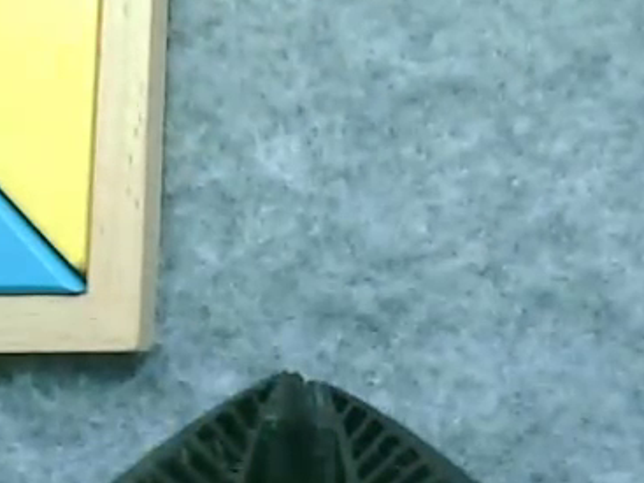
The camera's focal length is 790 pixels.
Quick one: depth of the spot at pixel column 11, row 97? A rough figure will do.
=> It's roughly 14 centimeters from the lens.
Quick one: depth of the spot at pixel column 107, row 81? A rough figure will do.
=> It's roughly 14 centimeters from the lens.
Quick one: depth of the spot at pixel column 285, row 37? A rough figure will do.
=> It's roughly 15 centimeters from the lens.
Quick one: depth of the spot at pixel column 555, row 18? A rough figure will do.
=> It's roughly 14 centimeters from the lens.
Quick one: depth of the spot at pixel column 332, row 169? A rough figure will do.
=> It's roughly 14 centimeters from the lens.
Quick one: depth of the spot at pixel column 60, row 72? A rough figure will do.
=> It's roughly 14 centimeters from the lens.
